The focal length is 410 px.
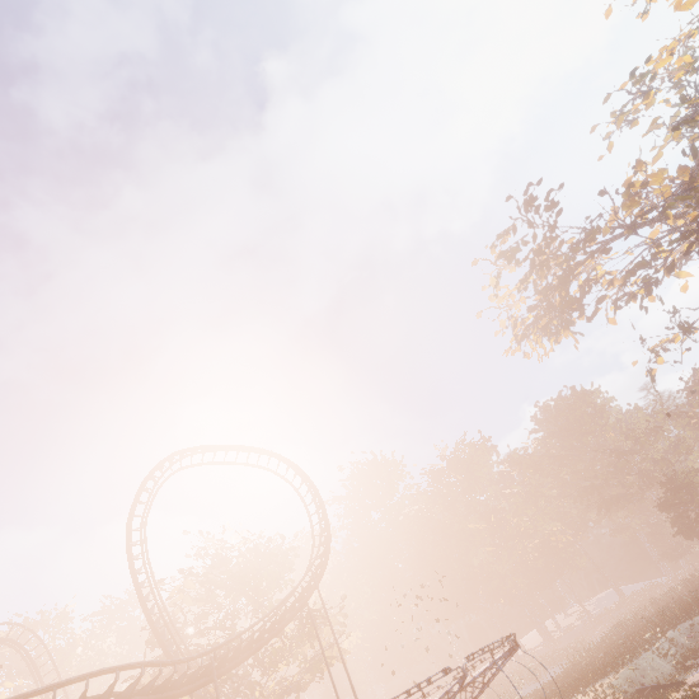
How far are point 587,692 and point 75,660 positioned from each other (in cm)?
6836

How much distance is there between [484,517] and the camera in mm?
68492

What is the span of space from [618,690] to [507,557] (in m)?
48.6

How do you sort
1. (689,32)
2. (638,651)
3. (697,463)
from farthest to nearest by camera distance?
(697,463) > (689,32) > (638,651)

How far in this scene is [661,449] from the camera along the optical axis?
56.9 meters

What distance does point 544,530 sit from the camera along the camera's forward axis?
74377 mm

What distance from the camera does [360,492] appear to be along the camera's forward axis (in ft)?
260

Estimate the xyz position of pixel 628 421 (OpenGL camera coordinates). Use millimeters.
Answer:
(41707, -10788, -61399)

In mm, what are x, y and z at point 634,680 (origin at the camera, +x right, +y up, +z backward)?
(14904, -17324, -21234)

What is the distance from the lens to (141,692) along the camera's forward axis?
55.4 ft

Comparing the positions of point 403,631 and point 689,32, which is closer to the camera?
point 689,32

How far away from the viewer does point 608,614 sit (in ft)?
242

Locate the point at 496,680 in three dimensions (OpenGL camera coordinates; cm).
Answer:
(1856, -4198, -5117)

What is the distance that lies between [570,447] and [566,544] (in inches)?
1112

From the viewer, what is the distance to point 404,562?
6653 cm

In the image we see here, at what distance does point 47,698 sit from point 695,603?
189 feet

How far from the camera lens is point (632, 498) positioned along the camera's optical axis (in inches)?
2122

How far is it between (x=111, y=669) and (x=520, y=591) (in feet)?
237

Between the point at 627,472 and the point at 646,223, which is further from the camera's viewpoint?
the point at 627,472

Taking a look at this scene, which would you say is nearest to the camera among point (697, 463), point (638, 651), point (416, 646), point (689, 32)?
point (638, 651)

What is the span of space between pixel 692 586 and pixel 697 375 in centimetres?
3088

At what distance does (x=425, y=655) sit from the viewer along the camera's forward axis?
6523 cm

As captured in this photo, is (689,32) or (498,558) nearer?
(689,32)
